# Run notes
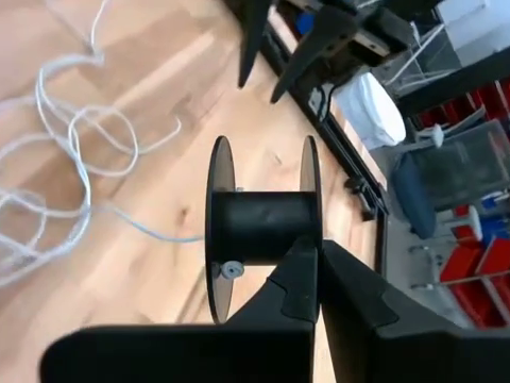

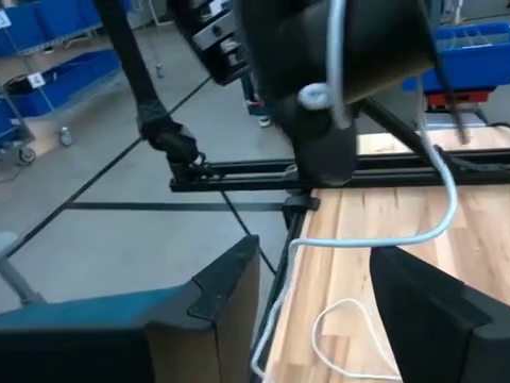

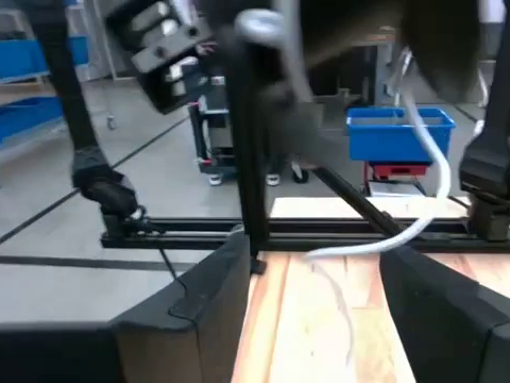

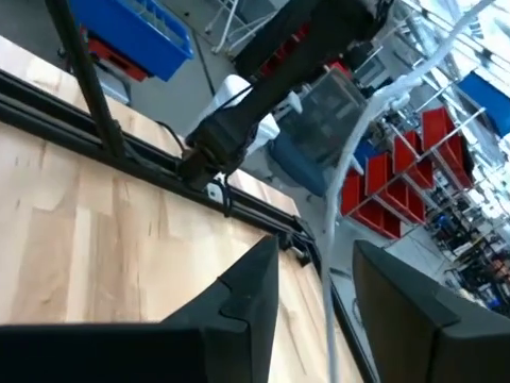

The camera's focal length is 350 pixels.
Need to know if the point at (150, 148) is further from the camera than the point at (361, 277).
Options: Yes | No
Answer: Yes
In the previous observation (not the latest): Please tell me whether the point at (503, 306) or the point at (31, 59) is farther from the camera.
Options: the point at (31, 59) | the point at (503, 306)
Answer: the point at (31, 59)
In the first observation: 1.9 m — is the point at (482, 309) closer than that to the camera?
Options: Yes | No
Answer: No
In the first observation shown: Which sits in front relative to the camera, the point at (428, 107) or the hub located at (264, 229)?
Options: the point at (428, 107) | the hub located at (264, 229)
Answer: the hub located at (264, 229)
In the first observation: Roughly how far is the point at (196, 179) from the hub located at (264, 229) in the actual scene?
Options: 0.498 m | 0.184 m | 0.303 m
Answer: 0.303 m
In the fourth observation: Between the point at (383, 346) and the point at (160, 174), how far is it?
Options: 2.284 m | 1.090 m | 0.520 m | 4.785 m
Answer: 0.520 m
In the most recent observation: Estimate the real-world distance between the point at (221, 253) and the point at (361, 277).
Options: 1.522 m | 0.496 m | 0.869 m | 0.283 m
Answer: 0.496 m
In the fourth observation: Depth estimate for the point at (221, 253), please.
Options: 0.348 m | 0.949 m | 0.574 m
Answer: 0.574 m
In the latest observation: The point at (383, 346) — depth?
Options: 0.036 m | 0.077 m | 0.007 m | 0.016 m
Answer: 0.077 m
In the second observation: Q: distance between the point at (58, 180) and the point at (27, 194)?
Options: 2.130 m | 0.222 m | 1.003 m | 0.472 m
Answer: 0.222 m
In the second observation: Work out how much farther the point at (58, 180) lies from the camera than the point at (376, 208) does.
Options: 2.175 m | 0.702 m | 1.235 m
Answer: 2.175 m
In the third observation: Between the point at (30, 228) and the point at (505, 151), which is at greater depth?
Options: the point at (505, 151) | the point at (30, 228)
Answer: the point at (30, 228)
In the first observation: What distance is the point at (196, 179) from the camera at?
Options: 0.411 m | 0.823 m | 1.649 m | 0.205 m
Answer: 0.411 m
